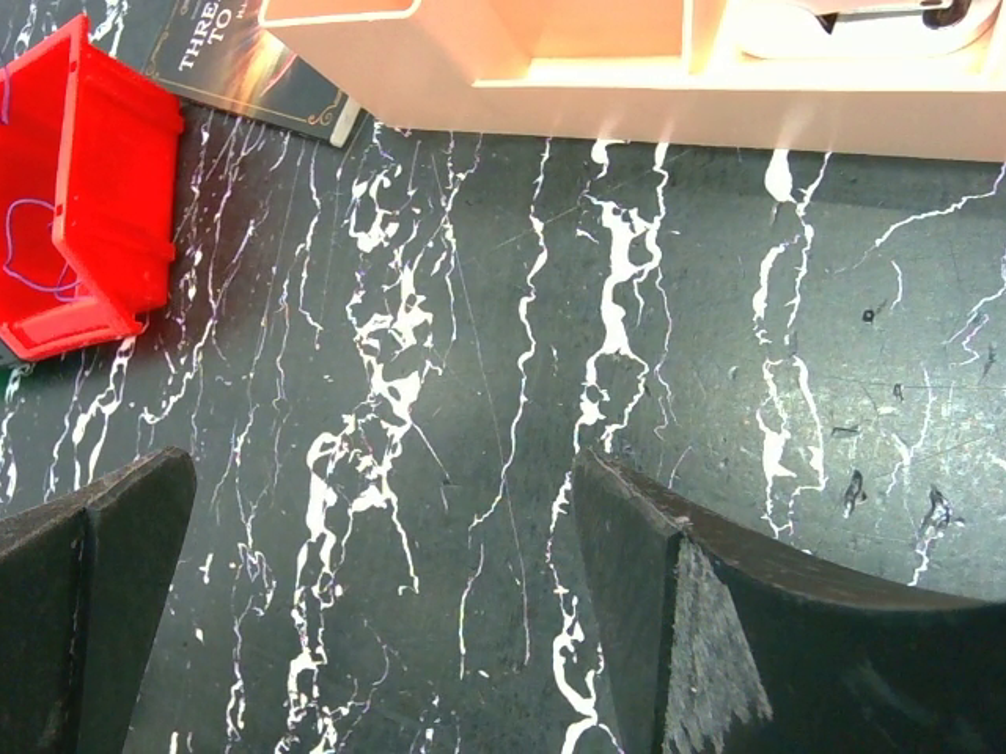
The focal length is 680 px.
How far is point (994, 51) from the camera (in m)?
0.18
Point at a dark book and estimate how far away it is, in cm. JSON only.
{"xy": [219, 62], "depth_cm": 42.5}
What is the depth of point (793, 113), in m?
0.22
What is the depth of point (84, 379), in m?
0.46
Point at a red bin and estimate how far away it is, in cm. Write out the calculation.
Pixel: (21, 250)
Edge pixels: (45, 357), (91, 46)
Span in the image = √((91 − 45)² + (357 − 46)²) = 314 px
Actual span ≈ 19.0 cm
Depth = focal length × actual span / span in the image = 680 × 19.0 / 314 = 41.1 cm
